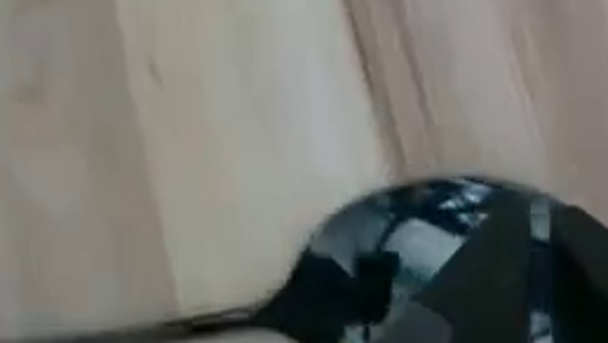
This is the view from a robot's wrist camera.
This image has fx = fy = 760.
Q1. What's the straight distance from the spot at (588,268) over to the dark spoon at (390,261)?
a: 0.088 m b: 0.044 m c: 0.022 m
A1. a

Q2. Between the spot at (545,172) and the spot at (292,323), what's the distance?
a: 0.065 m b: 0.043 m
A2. a

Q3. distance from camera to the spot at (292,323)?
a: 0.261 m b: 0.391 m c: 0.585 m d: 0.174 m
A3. d

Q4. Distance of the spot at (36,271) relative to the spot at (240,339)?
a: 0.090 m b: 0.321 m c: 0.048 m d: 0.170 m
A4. c

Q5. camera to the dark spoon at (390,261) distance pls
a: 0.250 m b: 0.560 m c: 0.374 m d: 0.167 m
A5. d

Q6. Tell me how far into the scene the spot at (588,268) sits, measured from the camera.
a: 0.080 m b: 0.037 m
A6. a

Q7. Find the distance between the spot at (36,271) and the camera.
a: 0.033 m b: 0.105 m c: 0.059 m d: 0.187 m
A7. d

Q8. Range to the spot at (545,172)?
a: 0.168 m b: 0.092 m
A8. a

